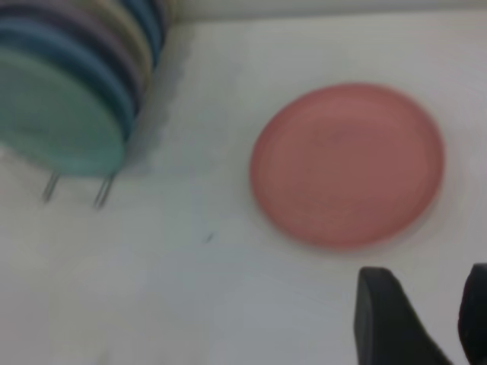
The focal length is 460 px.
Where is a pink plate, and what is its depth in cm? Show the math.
Position in the image: (347, 165)
Edges: (258, 201), (437, 130)
Size in the image = sqrt((437 - 258)^2 + (201 - 130)^2) = 193 px
Real size ≈ 19.9 cm
Depth = focal length * real size / size in the image = 460 * 19.9 / 193 = 47.4 cm
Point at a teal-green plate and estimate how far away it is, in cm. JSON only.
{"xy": [55, 122], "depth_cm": 52.0}
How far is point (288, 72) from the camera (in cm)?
59.5
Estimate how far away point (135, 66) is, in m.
0.525
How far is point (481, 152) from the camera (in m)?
0.467
